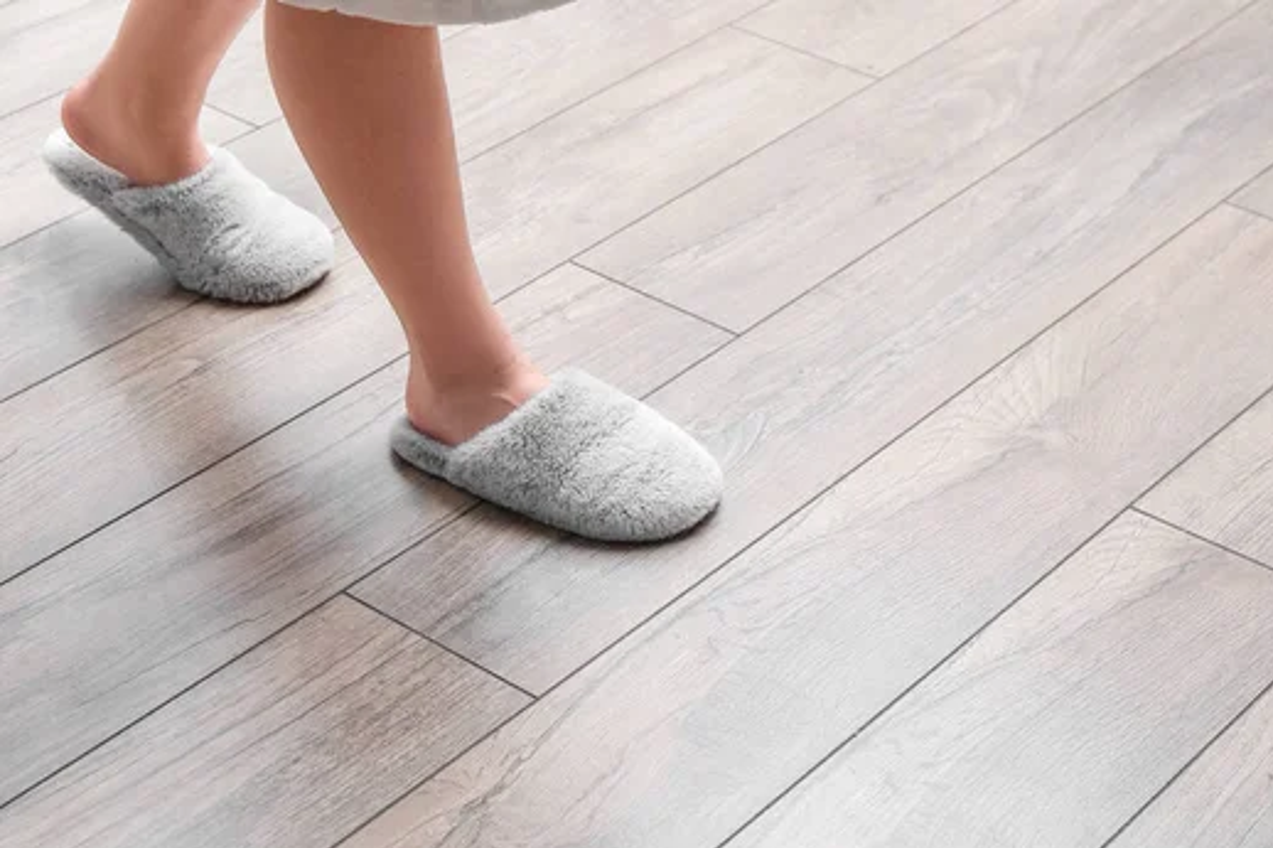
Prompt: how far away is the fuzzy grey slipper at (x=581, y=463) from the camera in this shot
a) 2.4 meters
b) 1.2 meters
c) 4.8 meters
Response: a) 2.4 meters

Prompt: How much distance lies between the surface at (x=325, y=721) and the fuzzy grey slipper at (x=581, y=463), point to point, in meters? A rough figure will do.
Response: 0.3 meters

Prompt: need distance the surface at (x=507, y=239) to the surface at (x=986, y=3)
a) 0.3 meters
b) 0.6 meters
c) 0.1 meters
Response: b) 0.6 meters

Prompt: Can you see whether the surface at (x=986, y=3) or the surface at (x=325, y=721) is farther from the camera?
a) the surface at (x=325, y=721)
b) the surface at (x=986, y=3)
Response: b) the surface at (x=986, y=3)

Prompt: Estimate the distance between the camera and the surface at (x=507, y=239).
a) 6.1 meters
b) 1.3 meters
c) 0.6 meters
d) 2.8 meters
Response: d) 2.8 meters

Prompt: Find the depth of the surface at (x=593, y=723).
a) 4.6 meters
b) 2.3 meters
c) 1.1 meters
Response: b) 2.3 meters

